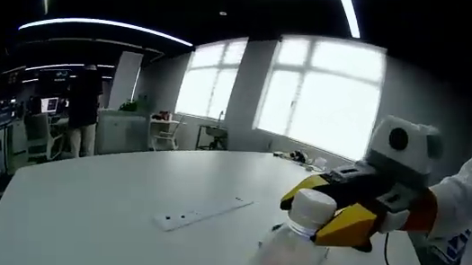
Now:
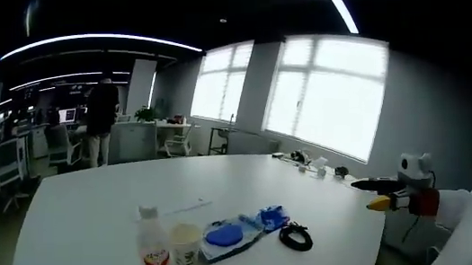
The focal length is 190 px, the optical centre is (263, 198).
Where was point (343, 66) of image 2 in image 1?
[341, 68]
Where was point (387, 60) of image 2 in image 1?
[384, 66]
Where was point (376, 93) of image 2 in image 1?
[372, 97]
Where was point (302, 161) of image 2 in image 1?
[303, 161]
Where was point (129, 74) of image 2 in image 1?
[114, 67]
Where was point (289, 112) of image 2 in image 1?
[283, 112]
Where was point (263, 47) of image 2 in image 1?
[258, 45]
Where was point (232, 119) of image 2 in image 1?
[221, 117]
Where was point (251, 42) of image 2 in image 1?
[245, 39]
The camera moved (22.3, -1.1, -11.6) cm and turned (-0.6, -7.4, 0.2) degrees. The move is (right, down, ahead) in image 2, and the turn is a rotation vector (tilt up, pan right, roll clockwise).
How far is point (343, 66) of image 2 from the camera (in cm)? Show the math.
Same point in image 1: (341, 68)
Lens distortion: too large to triangulate
Depth ≈ 199.2 cm
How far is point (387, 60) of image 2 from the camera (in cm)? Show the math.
Same point in image 1: (384, 66)
Lens distortion: too large to triangulate
Depth ≈ 157.3 cm
